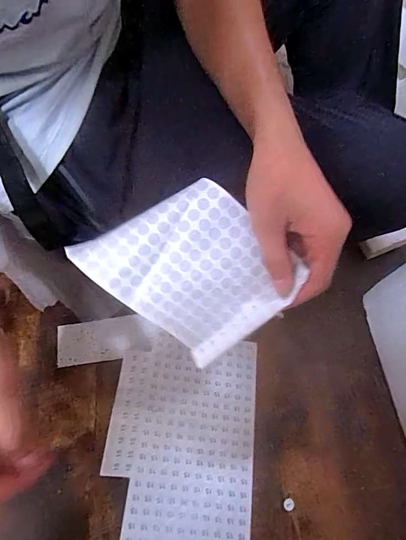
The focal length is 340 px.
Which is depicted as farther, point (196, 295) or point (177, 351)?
point (177, 351)

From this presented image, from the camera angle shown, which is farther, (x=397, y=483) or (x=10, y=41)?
(x=397, y=483)

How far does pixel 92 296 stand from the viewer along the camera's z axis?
423 mm

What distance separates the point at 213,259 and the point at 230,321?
5.7 cm

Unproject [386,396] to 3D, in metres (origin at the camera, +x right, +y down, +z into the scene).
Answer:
(0.216, 0.149, 0.402)

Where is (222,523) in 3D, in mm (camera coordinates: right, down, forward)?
(19, 251, 339)

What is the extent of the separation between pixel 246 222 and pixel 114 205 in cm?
15.8

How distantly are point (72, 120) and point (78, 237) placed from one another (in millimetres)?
119

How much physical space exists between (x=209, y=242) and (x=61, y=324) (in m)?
0.24

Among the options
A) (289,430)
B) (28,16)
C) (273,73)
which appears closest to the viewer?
(28,16)

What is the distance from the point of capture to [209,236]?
282 mm

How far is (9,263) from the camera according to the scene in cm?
43.8

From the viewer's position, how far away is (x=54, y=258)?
440 mm

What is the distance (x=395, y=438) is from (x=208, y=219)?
327 mm

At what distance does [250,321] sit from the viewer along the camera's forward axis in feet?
0.94

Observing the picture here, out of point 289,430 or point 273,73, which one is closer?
point 273,73

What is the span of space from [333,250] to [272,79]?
149 millimetres

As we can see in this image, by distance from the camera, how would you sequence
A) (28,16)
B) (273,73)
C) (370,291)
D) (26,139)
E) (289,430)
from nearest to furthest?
(28,16) < (273,73) < (26,139) < (289,430) < (370,291)

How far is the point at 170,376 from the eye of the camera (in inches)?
15.20

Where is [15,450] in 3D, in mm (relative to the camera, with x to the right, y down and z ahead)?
(-131, 126, 239)

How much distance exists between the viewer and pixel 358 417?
0.40m

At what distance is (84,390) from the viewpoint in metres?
0.39

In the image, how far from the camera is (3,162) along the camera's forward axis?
1.066 feet
